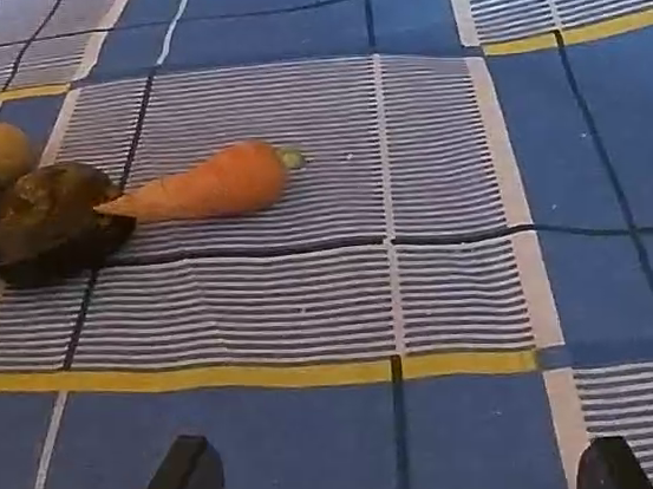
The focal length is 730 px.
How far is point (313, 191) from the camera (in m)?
0.244
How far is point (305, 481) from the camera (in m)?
0.169
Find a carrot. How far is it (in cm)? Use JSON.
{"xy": [240, 178], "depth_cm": 22.8}
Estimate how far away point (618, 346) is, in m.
0.193
